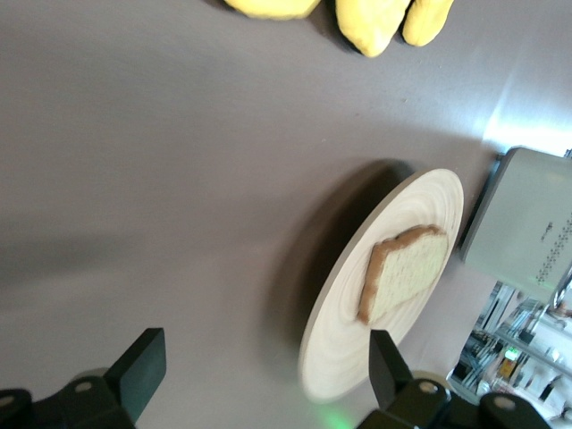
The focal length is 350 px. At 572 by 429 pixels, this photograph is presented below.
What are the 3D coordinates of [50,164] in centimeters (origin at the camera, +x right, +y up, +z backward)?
(-10.9, 2.5, -15.7)

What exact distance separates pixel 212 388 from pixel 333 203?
0.201 m

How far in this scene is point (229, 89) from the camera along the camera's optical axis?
204 mm

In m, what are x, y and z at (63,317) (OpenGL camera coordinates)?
(-0.125, -0.055, -0.189)

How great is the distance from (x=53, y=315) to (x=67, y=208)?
0.205 feet

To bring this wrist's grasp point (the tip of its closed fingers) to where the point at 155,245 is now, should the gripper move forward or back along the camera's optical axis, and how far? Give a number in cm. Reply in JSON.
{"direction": "forward", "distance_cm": 4.7}

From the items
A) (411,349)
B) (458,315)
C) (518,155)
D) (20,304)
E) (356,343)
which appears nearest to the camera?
(20,304)

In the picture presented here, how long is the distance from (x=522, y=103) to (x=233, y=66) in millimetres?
617

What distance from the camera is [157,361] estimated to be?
0.144m

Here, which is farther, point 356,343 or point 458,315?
point 458,315

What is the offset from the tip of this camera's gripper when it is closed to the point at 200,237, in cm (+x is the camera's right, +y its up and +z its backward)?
(-4.9, 5.0, -7.0)

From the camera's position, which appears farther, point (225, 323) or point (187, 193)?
point (225, 323)

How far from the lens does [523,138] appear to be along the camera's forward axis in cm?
71.0

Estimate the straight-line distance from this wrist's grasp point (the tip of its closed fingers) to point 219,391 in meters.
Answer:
0.192

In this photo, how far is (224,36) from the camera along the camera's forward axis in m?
0.189

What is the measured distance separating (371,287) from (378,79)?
20.6 centimetres

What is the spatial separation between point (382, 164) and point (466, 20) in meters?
0.176

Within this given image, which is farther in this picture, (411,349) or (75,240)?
(411,349)

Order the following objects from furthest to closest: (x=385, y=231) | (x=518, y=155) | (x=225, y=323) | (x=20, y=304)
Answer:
(x=518, y=155) → (x=385, y=231) → (x=225, y=323) → (x=20, y=304)

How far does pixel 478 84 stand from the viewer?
1.466ft

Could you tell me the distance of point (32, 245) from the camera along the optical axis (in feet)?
0.542

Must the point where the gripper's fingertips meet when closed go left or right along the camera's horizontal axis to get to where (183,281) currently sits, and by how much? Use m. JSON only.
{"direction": "left", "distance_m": 0.062}

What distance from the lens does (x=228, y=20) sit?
187mm

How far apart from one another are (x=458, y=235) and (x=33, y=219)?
2.210 ft

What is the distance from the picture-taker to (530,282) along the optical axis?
0.596 m

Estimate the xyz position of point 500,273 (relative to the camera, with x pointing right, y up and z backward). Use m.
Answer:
(0.389, -0.100, -0.630)

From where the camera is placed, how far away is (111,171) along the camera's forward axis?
177 mm
